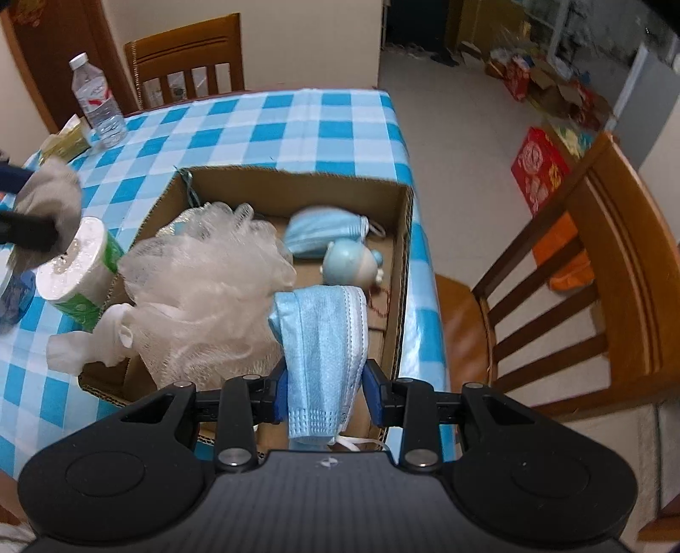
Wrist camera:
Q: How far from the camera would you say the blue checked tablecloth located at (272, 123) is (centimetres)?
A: 46.1 centimetres
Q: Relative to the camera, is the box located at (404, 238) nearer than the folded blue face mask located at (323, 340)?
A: no
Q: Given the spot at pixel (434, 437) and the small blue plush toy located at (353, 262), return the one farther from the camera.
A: the small blue plush toy located at (353, 262)
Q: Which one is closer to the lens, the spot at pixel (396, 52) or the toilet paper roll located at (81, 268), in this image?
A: the toilet paper roll located at (81, 268)
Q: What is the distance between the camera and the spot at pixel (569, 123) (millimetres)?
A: 1902 millimetres
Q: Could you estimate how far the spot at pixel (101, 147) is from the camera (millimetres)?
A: 481 millimetres
